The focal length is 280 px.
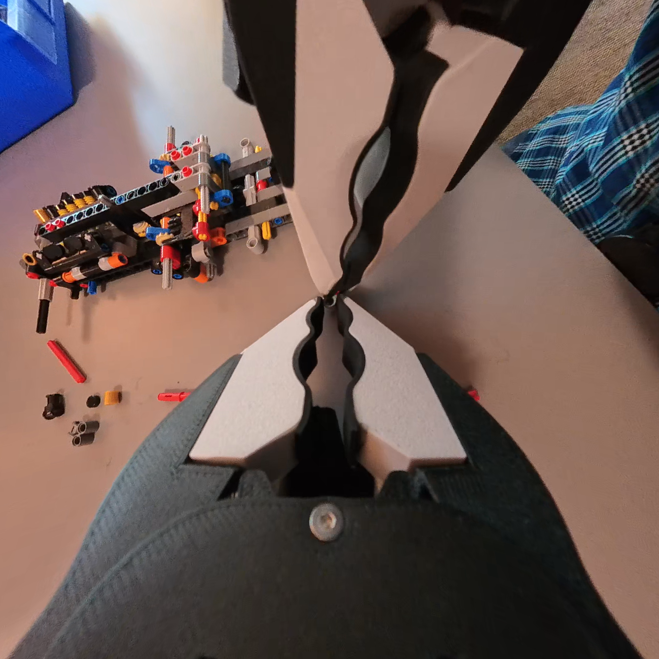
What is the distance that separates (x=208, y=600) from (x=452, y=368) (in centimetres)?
12.2

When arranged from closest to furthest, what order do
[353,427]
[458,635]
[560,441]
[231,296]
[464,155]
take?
[458,635] → [353,427] → [464,155] → [560,441] → [231,296]

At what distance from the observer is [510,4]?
2.60 inches

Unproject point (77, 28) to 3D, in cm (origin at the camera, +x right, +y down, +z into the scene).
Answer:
(-27.1, -32.3, 29.7)

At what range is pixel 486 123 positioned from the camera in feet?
0.286

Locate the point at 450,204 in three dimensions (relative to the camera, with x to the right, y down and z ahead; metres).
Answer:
(0.066, -0.068, 0.151)

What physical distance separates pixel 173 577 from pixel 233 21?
100 mm

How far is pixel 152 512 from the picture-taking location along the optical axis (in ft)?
0.177

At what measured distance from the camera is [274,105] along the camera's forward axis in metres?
0.067

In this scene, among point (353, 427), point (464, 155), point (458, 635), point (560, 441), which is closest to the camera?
point (458, 635)

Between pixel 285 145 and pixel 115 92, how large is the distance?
0.307 meters

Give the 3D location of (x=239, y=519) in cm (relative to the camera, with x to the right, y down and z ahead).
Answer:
(-1.6, 3.4, 4.9)

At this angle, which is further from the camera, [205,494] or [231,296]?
[231,296]

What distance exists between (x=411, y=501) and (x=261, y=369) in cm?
5.6

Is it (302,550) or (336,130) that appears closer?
(302,550)

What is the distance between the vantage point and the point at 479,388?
128mm

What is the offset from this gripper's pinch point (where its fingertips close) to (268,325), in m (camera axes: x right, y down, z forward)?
(-0.036, 0.013, 0.012)

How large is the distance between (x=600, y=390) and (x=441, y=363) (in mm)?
63

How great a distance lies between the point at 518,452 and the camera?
65 mm

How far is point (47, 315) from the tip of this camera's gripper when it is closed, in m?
0.202

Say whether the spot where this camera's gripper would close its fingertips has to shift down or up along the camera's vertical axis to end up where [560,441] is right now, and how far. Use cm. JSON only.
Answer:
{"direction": "down", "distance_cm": 6.3}

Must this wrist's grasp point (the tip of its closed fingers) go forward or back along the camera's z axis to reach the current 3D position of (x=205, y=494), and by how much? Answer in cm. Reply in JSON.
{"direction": "back", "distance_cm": 9.5}

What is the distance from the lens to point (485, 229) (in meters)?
0.143

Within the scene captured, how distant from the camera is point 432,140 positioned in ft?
0.282

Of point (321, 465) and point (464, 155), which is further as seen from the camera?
point (321, 465)

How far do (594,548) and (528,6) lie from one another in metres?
0.175

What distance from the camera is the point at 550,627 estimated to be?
3.8 centimetres
